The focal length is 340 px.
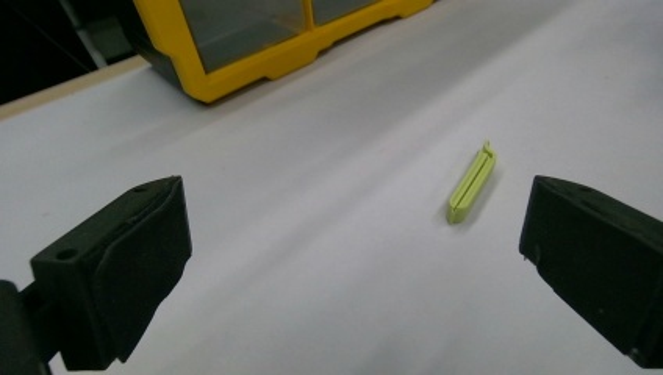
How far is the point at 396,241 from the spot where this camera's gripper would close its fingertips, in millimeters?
72

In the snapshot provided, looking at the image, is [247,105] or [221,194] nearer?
[221,194]

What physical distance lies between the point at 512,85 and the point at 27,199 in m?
0.369

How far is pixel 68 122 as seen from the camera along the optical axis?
0.293 metres

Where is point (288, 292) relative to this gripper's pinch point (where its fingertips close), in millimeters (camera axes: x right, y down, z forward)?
(-30, 43, 48)

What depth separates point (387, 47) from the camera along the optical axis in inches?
13.86

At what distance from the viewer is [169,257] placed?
8.2 cm

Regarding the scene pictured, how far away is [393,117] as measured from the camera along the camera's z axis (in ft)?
0.851

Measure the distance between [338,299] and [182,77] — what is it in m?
0.216

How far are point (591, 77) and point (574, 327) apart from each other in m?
0.235

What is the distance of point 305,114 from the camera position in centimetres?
27.2

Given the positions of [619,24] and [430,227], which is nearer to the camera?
[430,227]

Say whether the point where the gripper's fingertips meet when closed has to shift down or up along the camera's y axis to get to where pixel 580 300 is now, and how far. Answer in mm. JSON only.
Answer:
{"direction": "down", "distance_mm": 17}

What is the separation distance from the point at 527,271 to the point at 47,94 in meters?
0.512

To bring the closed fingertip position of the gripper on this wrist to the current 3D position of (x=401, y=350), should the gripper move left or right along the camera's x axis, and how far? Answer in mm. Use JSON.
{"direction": "right", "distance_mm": 19}

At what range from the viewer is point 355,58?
1.107ft

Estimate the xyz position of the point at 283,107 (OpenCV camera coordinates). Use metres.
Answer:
(-0.040, -0.067, 0.282)

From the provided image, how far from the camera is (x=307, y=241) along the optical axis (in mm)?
183

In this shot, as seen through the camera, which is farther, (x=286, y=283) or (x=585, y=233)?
(x=286, y=283)

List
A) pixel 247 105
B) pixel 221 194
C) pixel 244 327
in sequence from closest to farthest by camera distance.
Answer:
1. pixel 244 327
2. pixel 221 194
3. pixel 247 105

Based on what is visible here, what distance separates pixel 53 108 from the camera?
31.4cm

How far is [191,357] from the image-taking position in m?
0.144

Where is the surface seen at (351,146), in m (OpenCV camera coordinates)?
(0.014, -0.029, 0.239)

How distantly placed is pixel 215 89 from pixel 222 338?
20.6 centimetres

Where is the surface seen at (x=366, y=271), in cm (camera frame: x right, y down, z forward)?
(1.7, 4.1, 16.7)

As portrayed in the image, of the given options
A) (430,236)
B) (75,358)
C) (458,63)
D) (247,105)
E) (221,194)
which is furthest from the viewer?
(458,63)

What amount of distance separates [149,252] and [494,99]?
0.888 ft
